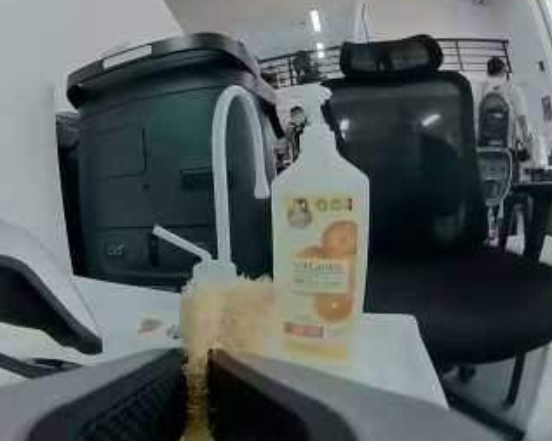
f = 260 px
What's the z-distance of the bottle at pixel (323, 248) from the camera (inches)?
~11 inches

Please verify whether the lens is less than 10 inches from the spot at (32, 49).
no

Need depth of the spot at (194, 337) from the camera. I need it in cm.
~10 centimeters

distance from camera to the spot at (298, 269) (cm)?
~28 centimeters

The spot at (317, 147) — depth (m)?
~0.27 meters

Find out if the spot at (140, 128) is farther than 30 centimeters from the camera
yes

